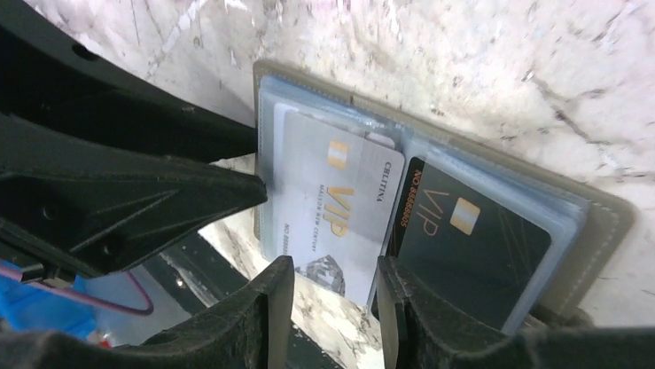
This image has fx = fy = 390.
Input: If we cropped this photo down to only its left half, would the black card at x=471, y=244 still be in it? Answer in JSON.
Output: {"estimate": "no"}
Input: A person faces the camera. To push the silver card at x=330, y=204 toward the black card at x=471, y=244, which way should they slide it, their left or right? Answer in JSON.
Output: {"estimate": "left"}
